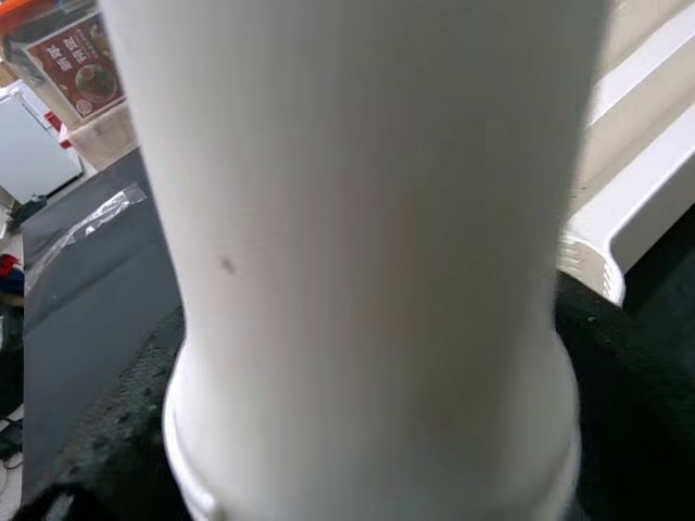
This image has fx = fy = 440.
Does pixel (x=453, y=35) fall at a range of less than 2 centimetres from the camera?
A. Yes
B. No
B
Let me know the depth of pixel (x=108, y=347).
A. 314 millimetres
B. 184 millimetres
A
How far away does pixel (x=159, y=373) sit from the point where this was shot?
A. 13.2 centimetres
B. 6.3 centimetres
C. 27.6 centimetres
B
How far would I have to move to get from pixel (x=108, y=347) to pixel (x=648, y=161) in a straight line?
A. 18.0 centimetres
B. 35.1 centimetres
B
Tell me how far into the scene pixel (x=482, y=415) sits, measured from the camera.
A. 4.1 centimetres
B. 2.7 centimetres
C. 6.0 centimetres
C
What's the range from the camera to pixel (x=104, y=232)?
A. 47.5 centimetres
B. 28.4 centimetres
A
